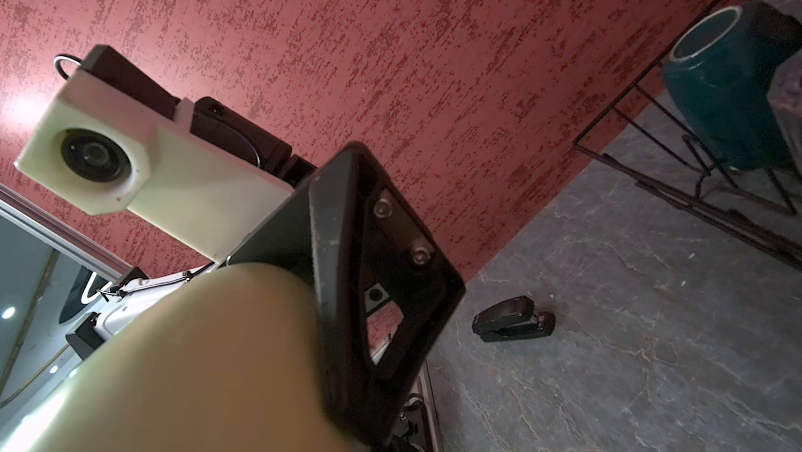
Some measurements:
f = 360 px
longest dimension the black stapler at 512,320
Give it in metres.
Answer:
Around 0.10 m
